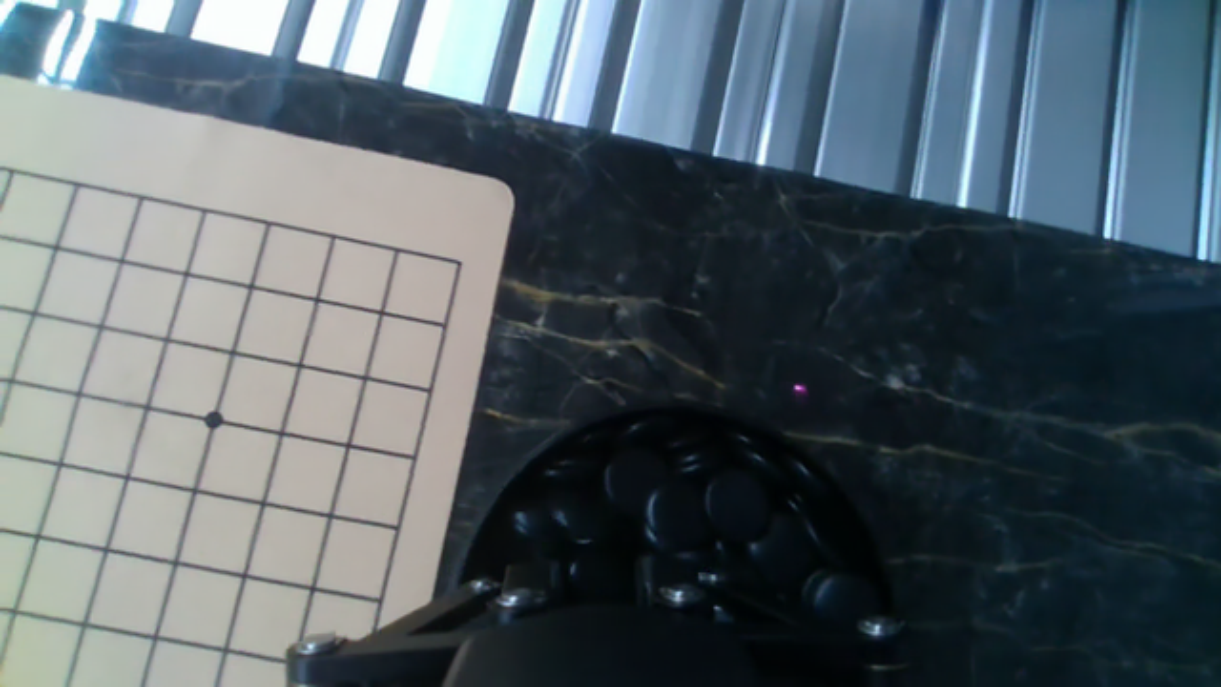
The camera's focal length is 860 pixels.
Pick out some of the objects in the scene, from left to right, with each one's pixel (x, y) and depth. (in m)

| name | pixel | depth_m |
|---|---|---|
| beige go board | [239, 365] | 0.299 |
| black bowl | [697, 489] | 0.263 |

